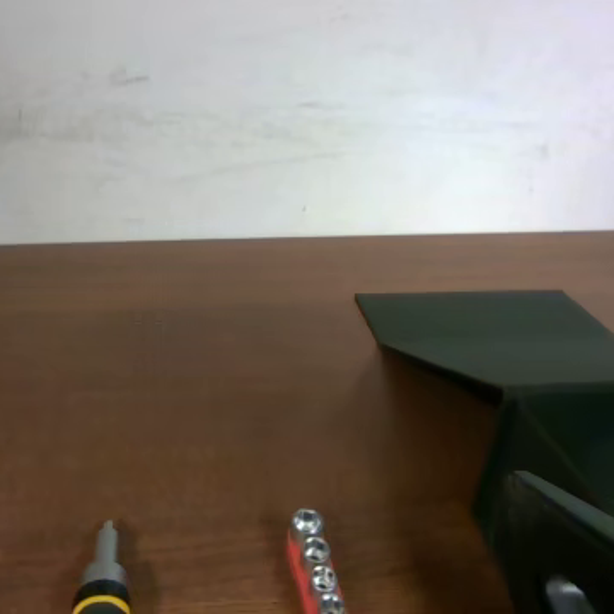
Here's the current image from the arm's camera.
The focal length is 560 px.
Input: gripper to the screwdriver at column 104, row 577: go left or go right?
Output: left
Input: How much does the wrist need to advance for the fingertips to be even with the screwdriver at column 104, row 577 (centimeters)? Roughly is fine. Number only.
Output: 10
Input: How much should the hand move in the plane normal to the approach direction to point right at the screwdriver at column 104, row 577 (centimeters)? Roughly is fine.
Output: left by 6, down by 14
